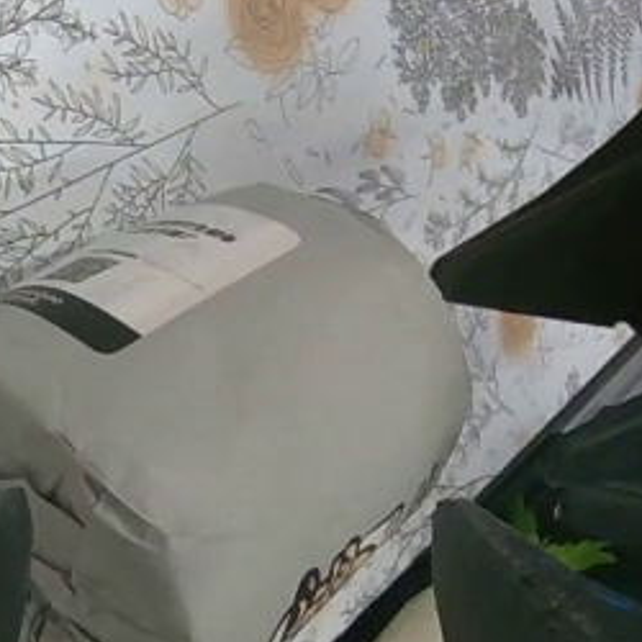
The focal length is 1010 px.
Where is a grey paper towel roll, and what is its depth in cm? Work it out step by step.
Pixel: (219, 399)
Edges: (26, 284), (334, 593)
Span in pixels = √((334 - 26)² + (593 - 284)²) = 436 px
Actual span ≈ 9.6 cm
Distance from the camera = focal length × actual span / span in pixels = 1010 × 9.6 / 436 = 22.2 cm
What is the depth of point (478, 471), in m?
0.48
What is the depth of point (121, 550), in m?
0.19
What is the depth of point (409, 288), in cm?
24.4
